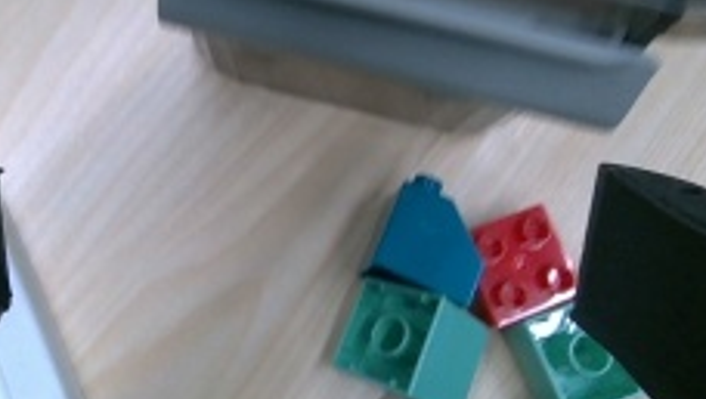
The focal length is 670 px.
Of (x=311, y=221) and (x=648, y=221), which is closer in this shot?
(x=648, y=221)

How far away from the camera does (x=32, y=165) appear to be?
0.231 metres

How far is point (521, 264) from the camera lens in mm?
228

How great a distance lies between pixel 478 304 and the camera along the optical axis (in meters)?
0.233

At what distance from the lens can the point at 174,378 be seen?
22.2 centimetres

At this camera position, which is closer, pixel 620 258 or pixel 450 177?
pixel 620 258

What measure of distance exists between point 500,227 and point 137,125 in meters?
0.132

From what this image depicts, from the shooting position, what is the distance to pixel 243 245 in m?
0.236

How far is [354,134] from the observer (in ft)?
0.829

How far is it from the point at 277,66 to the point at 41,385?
0.129 meters

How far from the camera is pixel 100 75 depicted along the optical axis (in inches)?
9.57

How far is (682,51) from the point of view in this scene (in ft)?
0.922

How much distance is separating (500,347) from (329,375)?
58 millimetres

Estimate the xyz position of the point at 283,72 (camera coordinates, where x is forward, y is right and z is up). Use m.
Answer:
(0.226, -0.024, 0.043)

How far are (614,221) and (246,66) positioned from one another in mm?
158

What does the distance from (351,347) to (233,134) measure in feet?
0.284

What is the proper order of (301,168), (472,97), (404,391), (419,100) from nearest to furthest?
(472,97), (404,391), (419,100), (301,168)

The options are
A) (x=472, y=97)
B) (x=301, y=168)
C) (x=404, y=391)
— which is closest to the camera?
(x=472, y=97)

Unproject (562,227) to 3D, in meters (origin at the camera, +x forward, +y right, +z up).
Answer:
(0.256, 0.072, -0.009)

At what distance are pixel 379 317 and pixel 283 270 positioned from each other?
0.119 ft

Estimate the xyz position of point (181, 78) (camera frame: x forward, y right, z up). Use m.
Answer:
(0.247, -0.065, 0.046)

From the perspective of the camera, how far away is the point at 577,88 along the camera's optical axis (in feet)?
0.427
